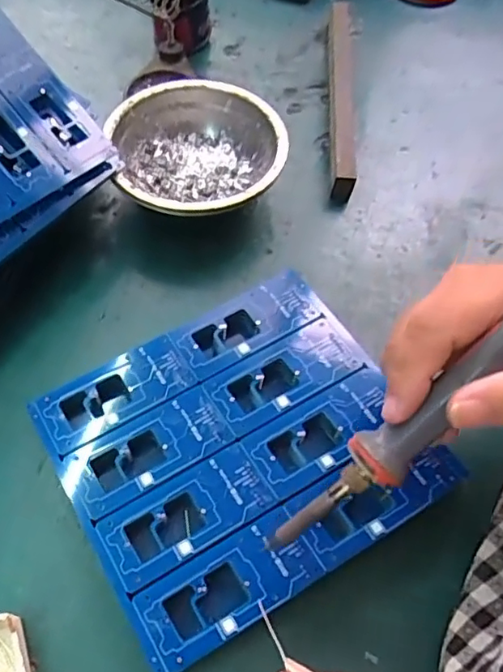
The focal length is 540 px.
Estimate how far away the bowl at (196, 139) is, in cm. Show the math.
Endpoints: (104, 133), (287, 133)
Real span ≈ 13.5 cm
Apparent span = 287 - 104 = 183 px
Depth = focal length · real span / apparent span = 540 · 13.5 / 183 = 39.8 cm
